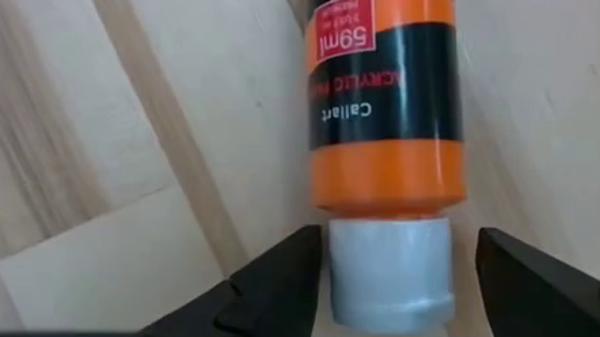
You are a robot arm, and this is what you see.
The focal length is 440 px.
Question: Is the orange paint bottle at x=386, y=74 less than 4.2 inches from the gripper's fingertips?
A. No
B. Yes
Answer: B.

